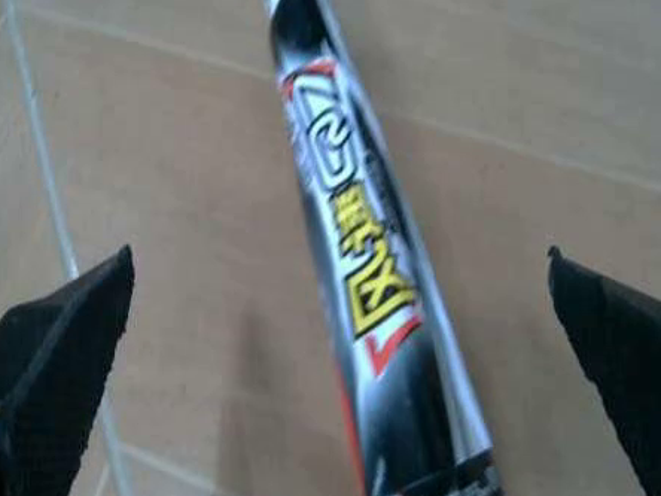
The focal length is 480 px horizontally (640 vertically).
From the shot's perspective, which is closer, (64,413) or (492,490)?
(64,413)

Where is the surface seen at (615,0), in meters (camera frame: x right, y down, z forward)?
(0.137, -0.090, 0.245)

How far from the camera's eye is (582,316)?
0.111m

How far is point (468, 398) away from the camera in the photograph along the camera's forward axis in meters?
0.168

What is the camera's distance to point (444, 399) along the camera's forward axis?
0.512 ft

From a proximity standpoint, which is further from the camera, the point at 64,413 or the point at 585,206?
the point at 585,206

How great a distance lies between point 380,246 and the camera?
16.6cm

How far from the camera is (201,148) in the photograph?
215 millimetres

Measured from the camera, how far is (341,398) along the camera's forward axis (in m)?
0.174

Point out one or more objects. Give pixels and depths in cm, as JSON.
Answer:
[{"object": "flat tube", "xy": [375, 270], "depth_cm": 16.4}, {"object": "floor", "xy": [591, 79], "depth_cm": 22.8}]

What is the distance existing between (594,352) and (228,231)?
0.138m

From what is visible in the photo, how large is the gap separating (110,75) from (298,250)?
0.398ft

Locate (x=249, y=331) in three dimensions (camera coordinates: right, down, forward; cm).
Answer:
(-3.2, 2.4, 18.5)

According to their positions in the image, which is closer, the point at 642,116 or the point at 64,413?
the point at 64,413

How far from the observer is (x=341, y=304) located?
16.5 centimetres

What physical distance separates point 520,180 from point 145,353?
0.162 m

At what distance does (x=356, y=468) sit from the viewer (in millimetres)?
165

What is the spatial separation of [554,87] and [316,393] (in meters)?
0.150
